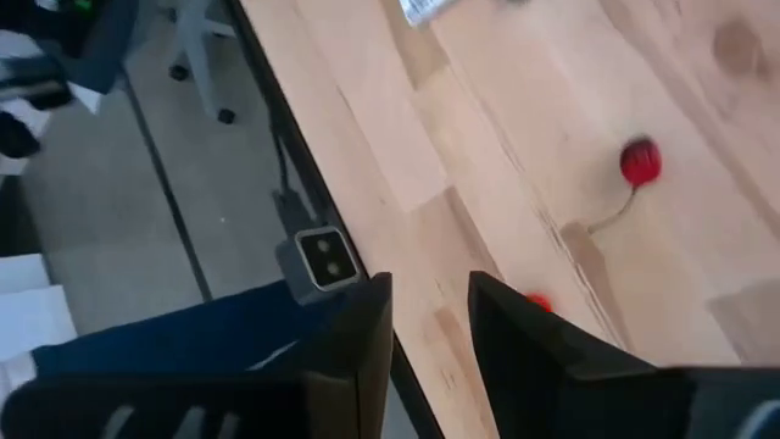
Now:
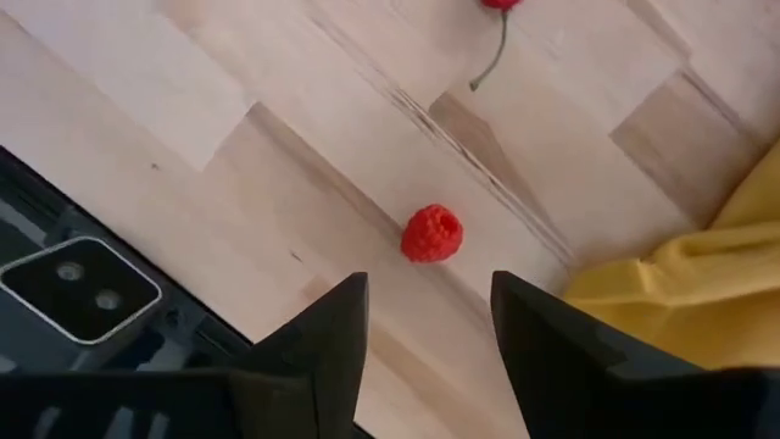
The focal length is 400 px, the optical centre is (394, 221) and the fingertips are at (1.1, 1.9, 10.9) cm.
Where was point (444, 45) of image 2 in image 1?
[585, 189]
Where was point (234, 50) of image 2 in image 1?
[450, 150]
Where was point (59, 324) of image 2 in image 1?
[311, 272]
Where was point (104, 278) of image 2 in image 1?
[334, 255]
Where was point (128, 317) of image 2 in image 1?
[338, 282]
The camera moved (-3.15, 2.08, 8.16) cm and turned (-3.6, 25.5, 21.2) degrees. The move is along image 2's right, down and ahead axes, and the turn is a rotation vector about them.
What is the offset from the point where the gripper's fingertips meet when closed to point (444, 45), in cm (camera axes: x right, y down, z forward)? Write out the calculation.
Same point in image 1: (585, 189)
Lens distortion: small
Corrected for the turn = (585, 189) rotated by (3.6, -25.5, -21.2) degrees = (372, 137)
Disparity in y = 137 − 45 = 92 px
Pixels from centre = 137 − 221 = -84 px
Depth = (focal length × move down − pixels from centre × move ahead) / disparity = (400 × 2.08 − (-84) × 8.16) / 92 = (832 − (-685.44)) / 92 = 1517.44 / 92 = 16.5 cm
Right of the camera = (x − centre x) × depth / focal length = (444 − 394) × 16.5 / 400 = 2.1 cm
Down from the camera = (y − centre y) × depth / focal length = (45 − 221) × 16.5 / 400 = -7.3 cm
From the fingertips = (right, down, depth) − fingertips = (2.1, -7.3, 16.5) − (1.1, 1.9, 10.9) = (1.0, -9.2, 5.6) cm
Between the fingers? no
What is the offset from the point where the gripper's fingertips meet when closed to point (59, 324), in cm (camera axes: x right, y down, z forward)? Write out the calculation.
Same point in image 1: (311, 272)
Lens distortion: small
Corrected for the turn = (311, 272) rotated by (3.6, -25.5, -21.2) degrees = (124, 324)
Disparity in x = 124 − 59 = 65 px
Pixels from centre = 124 − 394 = -270 px
Depth = (focal length × move right − pixels from centre × move ahead) / disparity = (400 × (-3.15) − (-270) × 8.16) / 65 = (-1260 − (-2203.2)) / 65 = 943.2 / 65 = 14.5 cm
Right of the camera ≈ -12.3 cm
Down from the camera ≈ 3.8 cm
From the fingertips = (right, down, depth) − fingertips = (-12.3, 3.8, 14.5) − (1.1, 1.9, 10.9) = (-13.4, 1.9, 3.6) cm
Between the fingers? no
